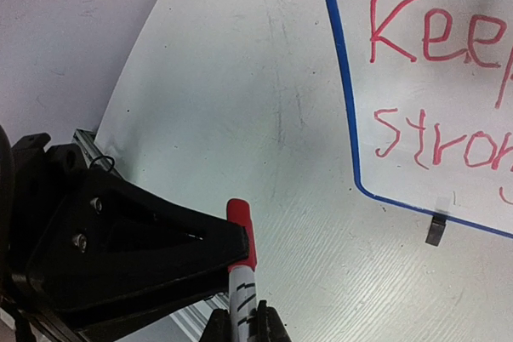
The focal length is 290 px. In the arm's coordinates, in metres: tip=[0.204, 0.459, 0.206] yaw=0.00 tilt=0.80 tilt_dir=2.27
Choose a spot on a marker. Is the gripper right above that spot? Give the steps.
Marker: pixel (243, 302)
Where the gripper would land: (248, 322)
Gap right in the image: about -0.001 m
Gap up in the image: about 0.008 m
Image right, in the arm's axes = (cos(yaw), sin(yaw)) = (cos(0.00), sin(0.00)) = (1.000, 0.000)
Image up, in the arm's axes = (-sin(yaw), cos(yaw)) = (0.000, 1.000)
Move = gap right * image right + gap up * image up = -0.001 * (1.000, 0.000) + 0.008 * (0.000, 1.000) = (-0.001, 0.008) m
Target = tip + move = (0.204, 0.459) + (-0.001, 0.008) = (0.203, 0.467) m
Distance to move = sqrt((-0.001)^2 + 0.008^2) = 0.008 m
Lined up (within 0.02 m)? 0.008 < 0.02, so yes
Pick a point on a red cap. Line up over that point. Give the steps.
Red cap: pixel (237, 208)
Where the gripper would land: (248, 322)
Gap right in the image: about -0.024 m
Gap up in the image: about 0.040 m
Image right, in the arm's axes = (cos(yaw), sin(yaw)) = (cos(0.00), sin(0.00)) = (1.000, 0.000)
Image up, in the arm's axes = (-sin(yaw), cos(yaw)) = (0.000, 1.000)
Move = gap right * image right + gap up * image up = -0.024 * (1.000, 0.000) + 0.040 * (0.000, 1.000) = (-0.024, 0.040) m
Target = tip + move = (0.204, 0.459) + (-0.024, 0.040) = (0.180, 0.499) m
Distance to move = sqrt((-0.024)^2 + 0.040^2) = 0.047 m
Already lined up (within 0.02 m)? 0.047 >= 0.02, so no
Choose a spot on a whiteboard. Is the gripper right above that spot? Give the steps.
Whiteboard: pixel (427, 40)
Where the gripper would land: (248, 322)
Gap right in the image: about 0.072 m
Gap up in the image: about 0.120 m
Image right, in the arm's axes = (cos(yaw), sin(yaw)) = (cos(0.00), sin(0.00)) = (1.000, 0.000)
Image up, in the arm's axes = (-sin(yaw), cos(yaw)) = (0.000, 1.000)
Move = gap right * image right + gap up * image up = 0.072 * (1.000, 0.000) + 0.120 * (0.000, 1.000) = (0.072, 0.120) m
Target = tip + move = (0.204, 0.459) + (0.072, 0.120) = (0.276, 0.579) m
Distance to move = sqrt(0.072^2 + 0.120^2) = 0.140 m
Lined up (within 0.02 m)? 0.140 >= 0.02, so no
